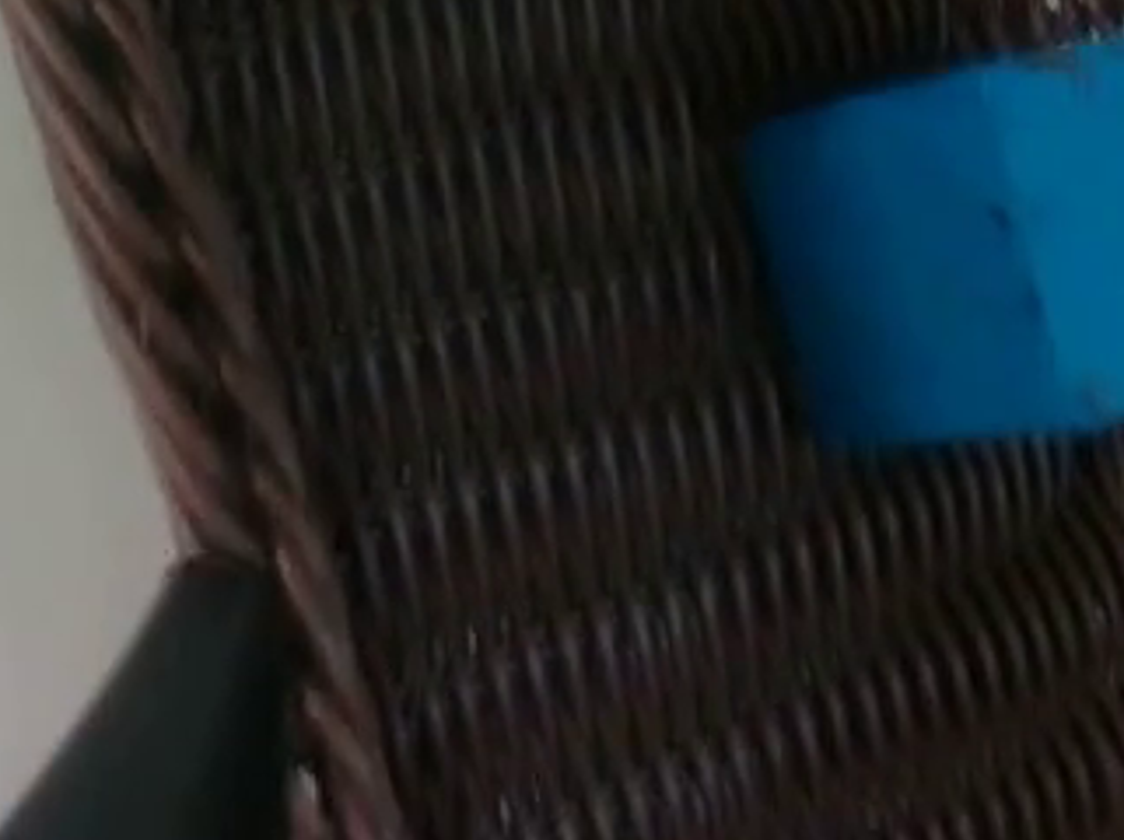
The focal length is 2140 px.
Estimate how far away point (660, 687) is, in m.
0.31
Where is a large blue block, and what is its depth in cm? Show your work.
Pixel: (1020, 246)
Edges: (983, 63), (1074, 430)
Span in the image = √((1074 − 983)² + (430 − 63)²) = 378 px
True span ≈ 4.9 cm
Depth = focal length × true span / span in the image = 2140 × 4.9 / 378 = 27.7 cm
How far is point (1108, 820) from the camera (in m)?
0.33
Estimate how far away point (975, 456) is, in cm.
33.4
